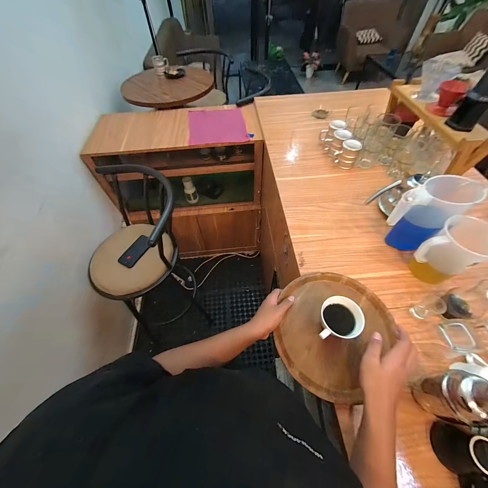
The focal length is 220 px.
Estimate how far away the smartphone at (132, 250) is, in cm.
97.3
